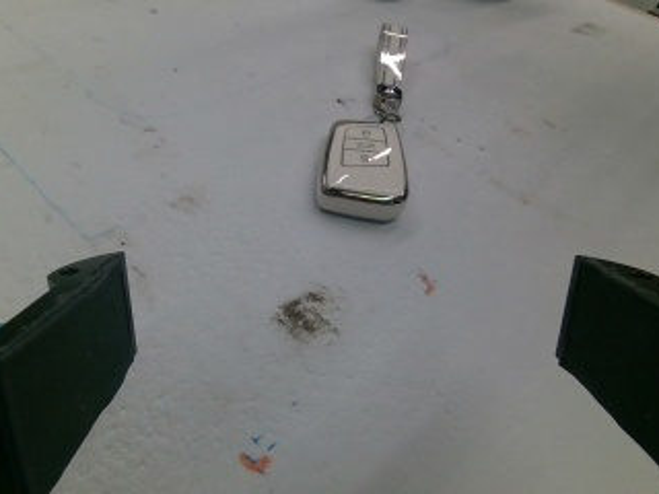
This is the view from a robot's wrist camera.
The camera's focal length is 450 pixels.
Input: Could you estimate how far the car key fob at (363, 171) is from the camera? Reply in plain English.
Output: It's about 8.1 in away.
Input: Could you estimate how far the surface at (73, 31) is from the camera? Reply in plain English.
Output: It's about 10.5 in away.
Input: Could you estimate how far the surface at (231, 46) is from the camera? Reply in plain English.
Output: It's about 11.6 in away.
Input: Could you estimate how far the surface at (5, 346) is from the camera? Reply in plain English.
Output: It's about 2.1 in away.
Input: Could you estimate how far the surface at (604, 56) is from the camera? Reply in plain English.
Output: It's about 17.1 in away.
